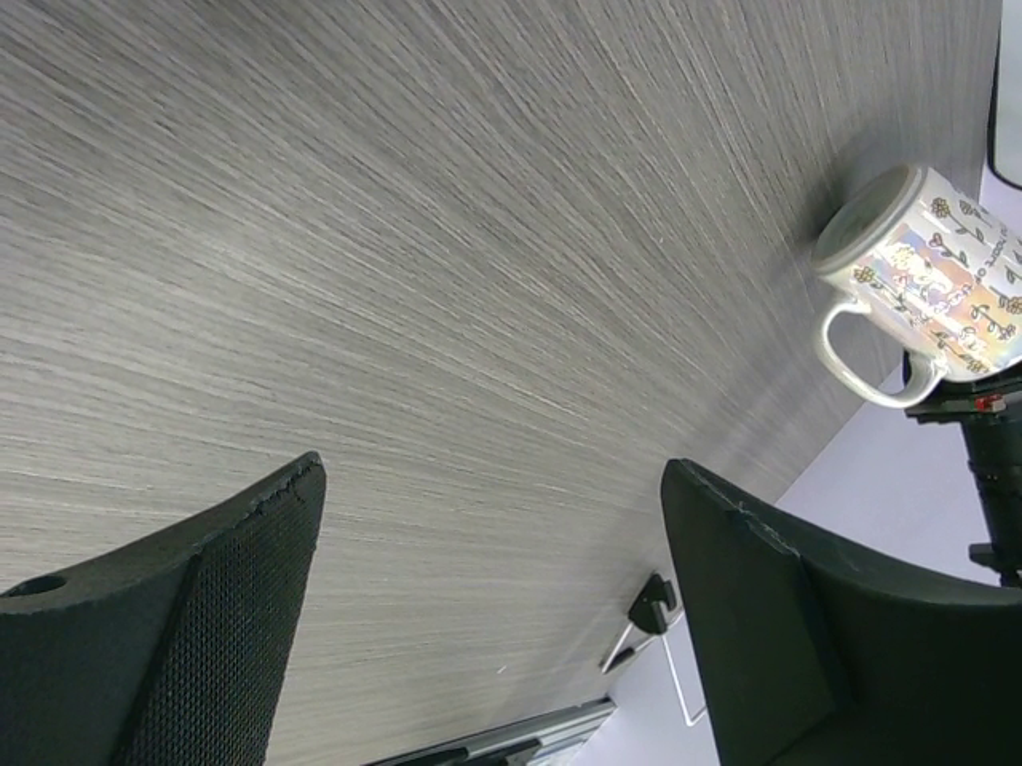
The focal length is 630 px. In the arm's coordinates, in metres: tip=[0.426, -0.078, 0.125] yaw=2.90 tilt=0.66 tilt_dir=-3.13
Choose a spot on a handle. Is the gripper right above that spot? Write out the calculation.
Handle: pixel (928, 371)
Going straight down, the gripper lands at: (310, 271)
Gap right in the picture: about 0.345 m
Gap up in the picture: about -0.145 m
Picture right, in the arm's axes = (cos(yaw), sin(yaw)) = (cos(2.90), sin(2.90)) = (-0.971, 0.239)
Picture up, in the arm's axes = (-sin(yaw), cos(yaw)) = (-0.239, -0.971)
Move = gap right * picture right + gap up * picture up = 0.345 * (-0.971, 0.239) + (-0.145) * (-0.239, -0.971) = (-0.300, 0.223) m
Target = tip + move = (0.426, -0.078) + (-0.300, 0.223) = (0.126, 0.145) m
Distance to move = sqrt((-0.300)^2 + 0.223^2) = 0.374 m
Lined up (within 0.02 m)? 0.374 >= 0.02, so no
